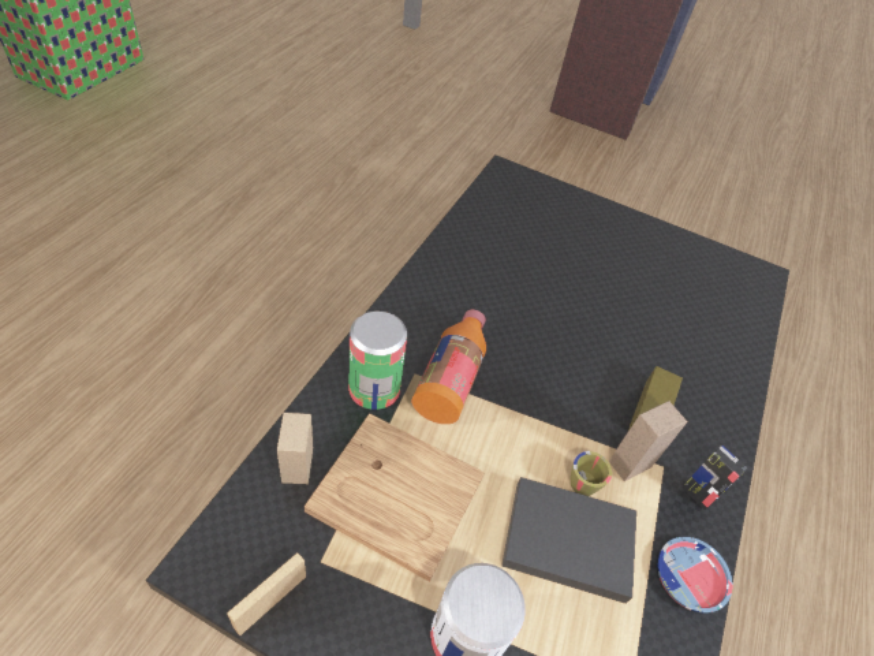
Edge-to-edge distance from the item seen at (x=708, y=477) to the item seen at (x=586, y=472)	10.3 cm
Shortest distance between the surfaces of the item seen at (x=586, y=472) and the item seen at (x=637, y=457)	2.5 cm
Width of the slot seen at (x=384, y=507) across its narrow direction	3.1 cm
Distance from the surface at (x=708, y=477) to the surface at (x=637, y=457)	8.7 cm
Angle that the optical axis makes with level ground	49 degrees
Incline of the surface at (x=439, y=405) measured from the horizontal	90 degrees
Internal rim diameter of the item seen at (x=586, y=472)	3.8 cm
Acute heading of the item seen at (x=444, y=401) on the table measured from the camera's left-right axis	70 degrees
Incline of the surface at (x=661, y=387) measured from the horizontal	0 degrees
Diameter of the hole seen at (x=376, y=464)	1.3 cm
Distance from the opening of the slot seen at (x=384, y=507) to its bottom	0.4 cm
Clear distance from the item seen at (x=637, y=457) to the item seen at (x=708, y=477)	4.2 cm
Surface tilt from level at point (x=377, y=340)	0 degrees
